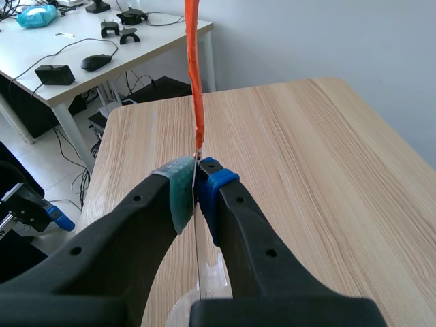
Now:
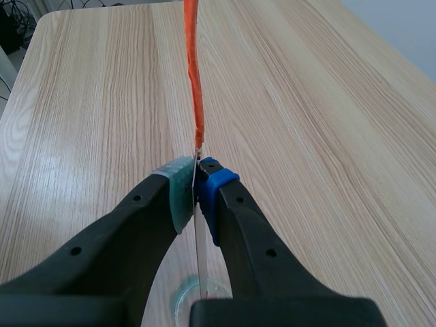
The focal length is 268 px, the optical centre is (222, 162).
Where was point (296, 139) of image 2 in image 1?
[300, 218]
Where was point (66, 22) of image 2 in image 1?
[128, 116]
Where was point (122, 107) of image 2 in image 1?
hidden
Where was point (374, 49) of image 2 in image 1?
[374, 131]
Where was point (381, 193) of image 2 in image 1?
[368, 268]
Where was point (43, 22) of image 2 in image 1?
[111, 117]
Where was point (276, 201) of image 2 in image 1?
hidden
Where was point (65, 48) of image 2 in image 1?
[127, 139]
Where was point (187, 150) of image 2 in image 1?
hidden
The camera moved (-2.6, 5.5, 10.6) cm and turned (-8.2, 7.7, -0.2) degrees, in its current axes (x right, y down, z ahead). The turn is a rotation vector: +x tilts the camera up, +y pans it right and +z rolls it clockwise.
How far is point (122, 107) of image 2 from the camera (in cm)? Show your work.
In image 1: hidden, so can't triangulate
Depth by eye ≈ 34.7 cm
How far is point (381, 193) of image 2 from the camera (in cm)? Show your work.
In image 1: (368, 268)
Lens distortion: small
Without the rotation = (368, 268) rotated by (8.2, -7.7, 0.2) degrees = (319, 221)
Shift in x = 319 - 381 = -62 px
Pixels from centre = 319 - 222 = 97 px
Depth = (focal length × move right - pixels from centre × move ahead) / shift = (268 × (-2.6) - 97 × 10.6) / (-62) = (-696.8 - 1028.2) / (-62) = -1725 / (-62) = 27.8 cm
